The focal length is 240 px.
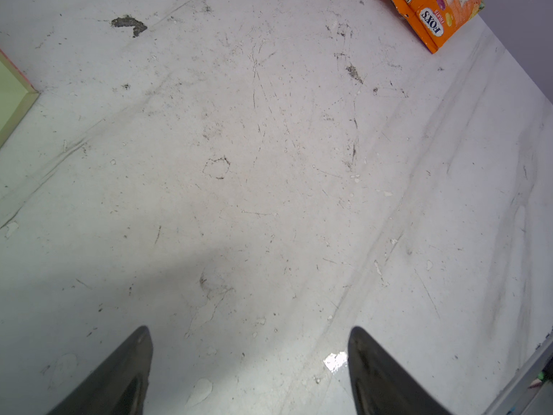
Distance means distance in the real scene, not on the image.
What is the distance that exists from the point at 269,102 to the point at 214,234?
144mm

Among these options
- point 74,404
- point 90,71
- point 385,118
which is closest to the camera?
point 74,404

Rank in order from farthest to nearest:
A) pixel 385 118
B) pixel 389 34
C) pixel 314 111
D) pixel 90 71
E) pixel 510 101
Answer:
pixel 510 101
pixel 389 34
pixel 385 118
pixel 314 111
pixel 90 71

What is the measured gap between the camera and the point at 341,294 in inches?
8.32

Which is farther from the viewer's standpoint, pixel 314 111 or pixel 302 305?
pixel 314 111

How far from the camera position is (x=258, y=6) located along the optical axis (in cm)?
29.5

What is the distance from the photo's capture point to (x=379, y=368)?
7.7cm

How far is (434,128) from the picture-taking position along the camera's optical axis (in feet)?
1.058

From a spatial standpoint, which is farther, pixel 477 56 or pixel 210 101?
pixel 477 56

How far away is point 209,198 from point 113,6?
21.6 centimetres

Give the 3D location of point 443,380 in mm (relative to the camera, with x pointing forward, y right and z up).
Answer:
(217, 136, -133)

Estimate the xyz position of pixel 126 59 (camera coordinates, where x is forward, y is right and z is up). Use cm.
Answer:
(21.4, -14.3, 13.1)

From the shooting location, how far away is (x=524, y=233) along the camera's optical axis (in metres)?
0.310

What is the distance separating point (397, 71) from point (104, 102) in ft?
1.148

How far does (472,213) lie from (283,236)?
0.228m

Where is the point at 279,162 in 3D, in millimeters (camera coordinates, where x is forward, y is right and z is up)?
(233, 2, 40)

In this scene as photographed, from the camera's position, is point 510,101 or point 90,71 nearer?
point 90,71

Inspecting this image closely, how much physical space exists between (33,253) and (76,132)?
0.300 ft

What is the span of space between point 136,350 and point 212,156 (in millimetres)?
160

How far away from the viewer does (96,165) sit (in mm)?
177

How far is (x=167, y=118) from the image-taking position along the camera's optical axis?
0.209 meters

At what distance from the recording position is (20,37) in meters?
0.187

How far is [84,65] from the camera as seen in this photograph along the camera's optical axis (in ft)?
0.652
